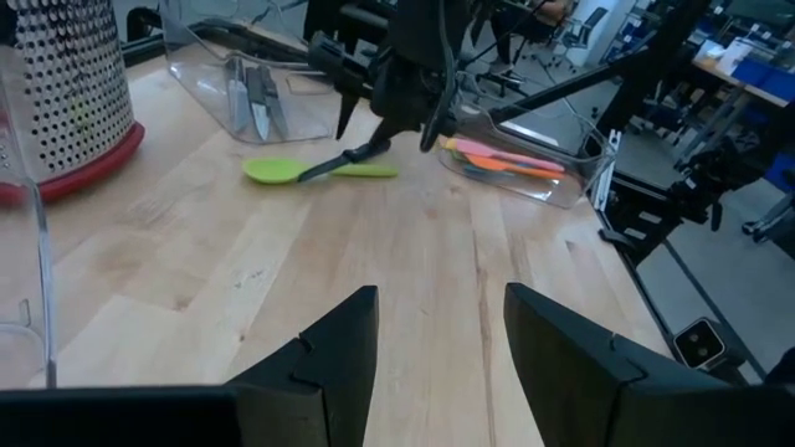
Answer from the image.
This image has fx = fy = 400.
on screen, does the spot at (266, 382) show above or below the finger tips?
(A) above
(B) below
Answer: B
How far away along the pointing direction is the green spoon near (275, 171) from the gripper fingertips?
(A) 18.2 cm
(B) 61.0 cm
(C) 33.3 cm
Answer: C
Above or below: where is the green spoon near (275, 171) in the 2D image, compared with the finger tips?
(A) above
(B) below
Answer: A
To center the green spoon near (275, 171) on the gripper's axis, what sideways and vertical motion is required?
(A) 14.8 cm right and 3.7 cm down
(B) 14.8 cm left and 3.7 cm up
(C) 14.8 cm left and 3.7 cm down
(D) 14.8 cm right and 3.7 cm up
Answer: C
